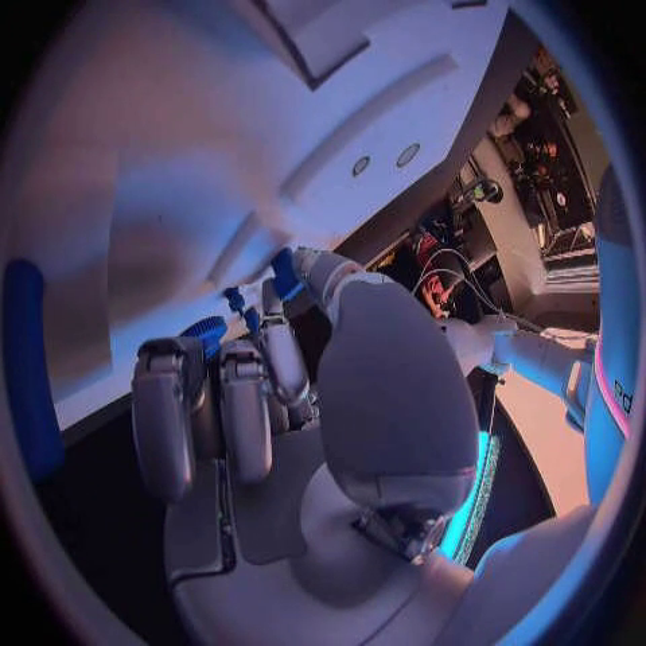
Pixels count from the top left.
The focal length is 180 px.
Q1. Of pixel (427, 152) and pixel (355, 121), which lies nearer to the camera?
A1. Pixel (355, 121)

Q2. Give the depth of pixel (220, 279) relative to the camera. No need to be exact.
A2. 10 centimeters

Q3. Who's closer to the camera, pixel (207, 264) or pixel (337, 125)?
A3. Pixel (337, 125)

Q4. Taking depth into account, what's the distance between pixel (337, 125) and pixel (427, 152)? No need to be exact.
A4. 11 centimeters

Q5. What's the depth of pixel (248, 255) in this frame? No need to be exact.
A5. 10 centimeters

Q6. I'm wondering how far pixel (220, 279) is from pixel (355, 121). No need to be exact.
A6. 10 centimeters

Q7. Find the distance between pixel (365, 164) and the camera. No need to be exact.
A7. 9 centimeters

